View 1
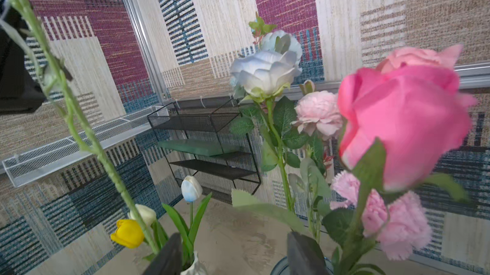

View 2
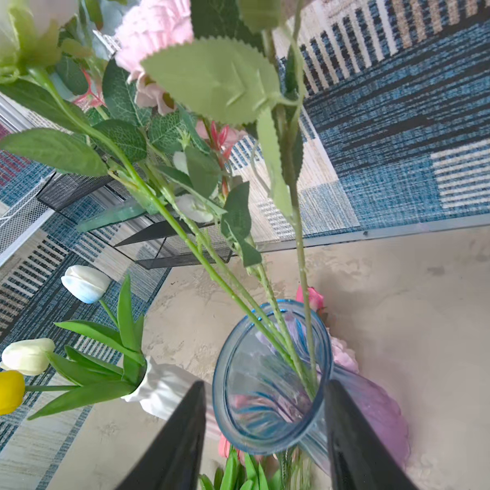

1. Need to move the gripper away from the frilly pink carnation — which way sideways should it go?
right
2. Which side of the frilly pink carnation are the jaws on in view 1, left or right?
left
